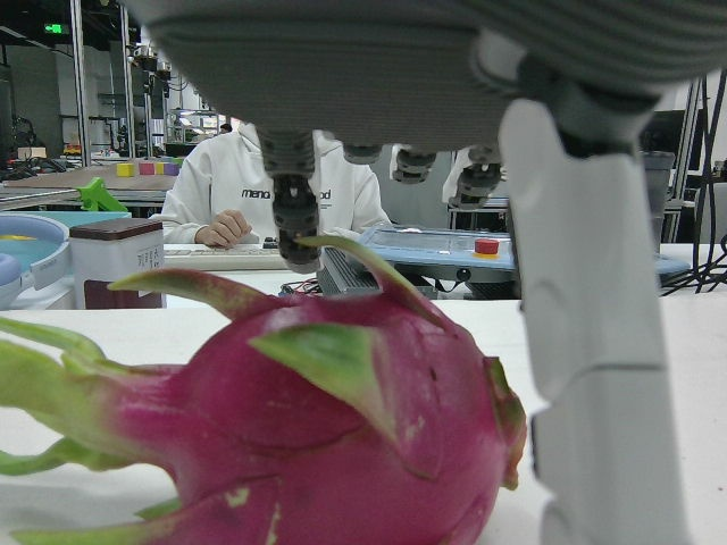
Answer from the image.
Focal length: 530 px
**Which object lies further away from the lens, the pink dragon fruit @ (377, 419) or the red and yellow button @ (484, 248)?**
the red and yellow button

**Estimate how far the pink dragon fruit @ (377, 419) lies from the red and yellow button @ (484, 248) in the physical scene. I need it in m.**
around 0.533 metres

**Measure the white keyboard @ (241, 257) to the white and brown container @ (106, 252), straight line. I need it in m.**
around 0.406 metres

